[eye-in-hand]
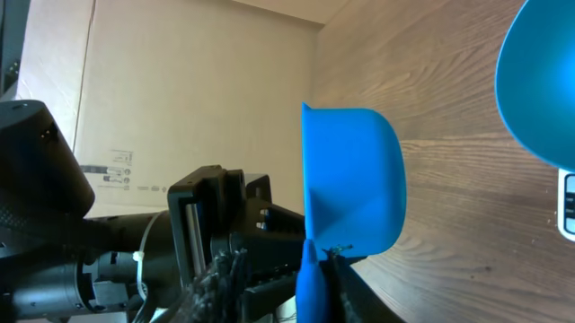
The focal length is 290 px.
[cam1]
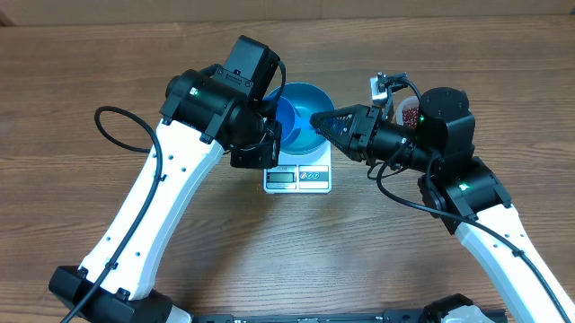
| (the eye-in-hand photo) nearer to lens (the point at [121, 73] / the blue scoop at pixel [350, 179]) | blue scoop at pixel [350, 179] |
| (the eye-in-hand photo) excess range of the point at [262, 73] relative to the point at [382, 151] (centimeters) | 74.9 |
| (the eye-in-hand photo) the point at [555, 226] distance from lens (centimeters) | 29.0 |
